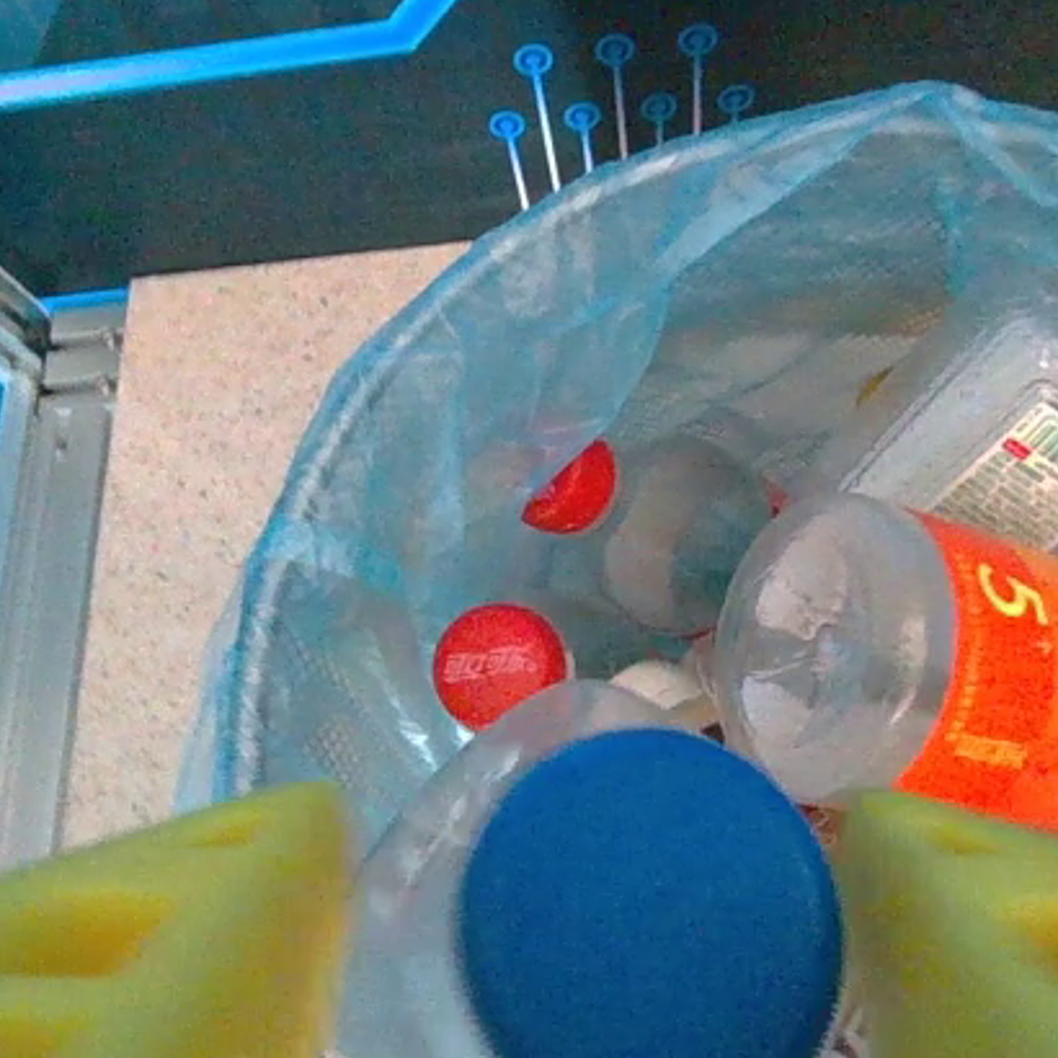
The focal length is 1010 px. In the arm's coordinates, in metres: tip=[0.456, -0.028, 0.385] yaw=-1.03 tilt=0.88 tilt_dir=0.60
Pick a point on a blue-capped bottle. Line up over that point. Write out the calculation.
Blue-capped bottle: at (648, 907)
Spot straight below the gripper: (586, 839)
Offset right in the picture ≈ 0.006 m
Offset up in the picture ≈ -0.006 m
Picture right, in the arm's axes = (cos(yaw), sin(yaw)) = (cos(-1.03), sin(-1.03)) = (0.515, -0.857)
Picture up, in the arm's axes = (-sin(yaw), cos(yaw)) = (0.857, 0.515)
Move = offset right × picture right + offset up × picture up = 0.006 × (0.515, -0.857) + (-0.006) × (0.857, 0.515) = (-0.002, -0.008) m
New position = tip + move = (0.456, -0.028) + (-0.002, -0.008) = (0.454, -0.036) m
Length of the move = √((-0.002)² + (-0.008)²) = 0.008 m
Already lined up (within 0.02 m)? 0.008 < 0.02, so yes
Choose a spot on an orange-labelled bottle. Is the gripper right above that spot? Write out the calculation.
Orange-labelled bottle: at (1038, 679)
Spot straight below the gripper: (586, 839)
Offset right in the picture ≈ 0.073 m
Offset up in the picture ≈ 0.031 m
Picture right, in the arm's axes = (cos(yaw), sin(yaw)) = (cos(-1.03), sin(-1.03)) = (0.515, -0.857)
Picture up, in the arm's axes = (-sin(yaw), cos(yaw)) = (0.857, 0.515)
Move = offset right × picture right + offset up × picture up = 0.073 × (0.515, -0.857) + 0.031 × (0.857, 0.515) = (0.064, -0.047) m
New position = tip + move = (0.456, -0.028) + (0.064, -0.047) = (0.520, -0.075) m
Length of the move = √(0.064² + (-0.047)²) = 0.079 m
Lined up (within 0.02 m)? 0.079 ≥ 0.02, so no
